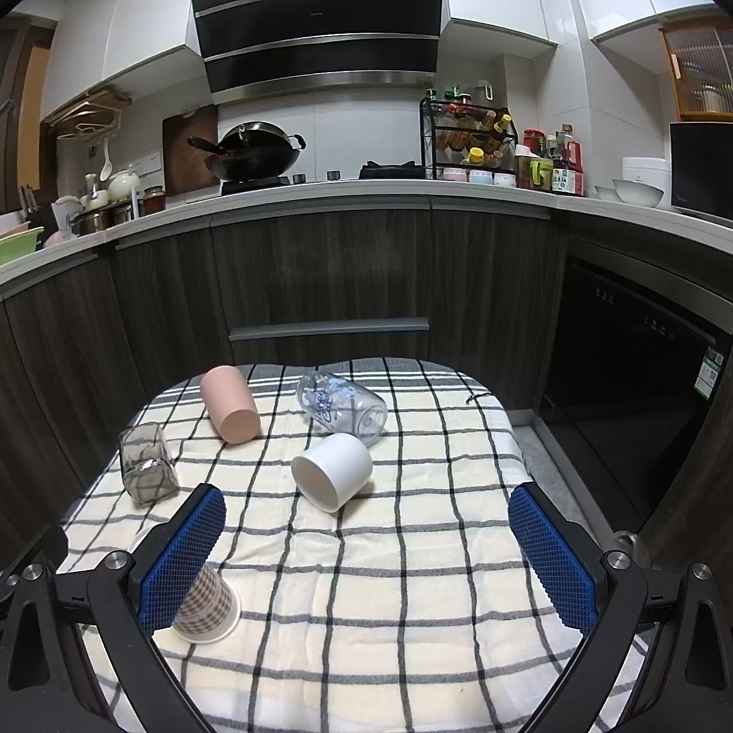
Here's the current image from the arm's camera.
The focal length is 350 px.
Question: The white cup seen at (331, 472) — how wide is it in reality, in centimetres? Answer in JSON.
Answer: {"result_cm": 8.4}

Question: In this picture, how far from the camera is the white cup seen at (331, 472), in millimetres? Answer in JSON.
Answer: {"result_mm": 318}

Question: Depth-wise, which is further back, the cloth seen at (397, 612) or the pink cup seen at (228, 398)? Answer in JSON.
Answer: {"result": "pink cup"}

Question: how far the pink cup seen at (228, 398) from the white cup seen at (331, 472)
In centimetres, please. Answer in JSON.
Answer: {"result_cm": 20.4}

